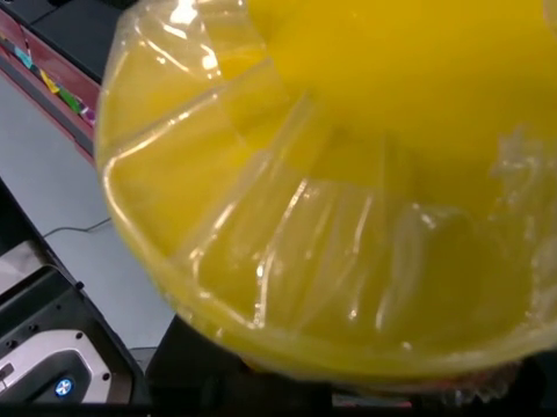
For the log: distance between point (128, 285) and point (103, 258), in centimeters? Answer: 16.1
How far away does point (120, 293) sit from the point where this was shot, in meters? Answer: 1.313
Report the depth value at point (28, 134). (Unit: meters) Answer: 1.686
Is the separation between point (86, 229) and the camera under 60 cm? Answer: No.
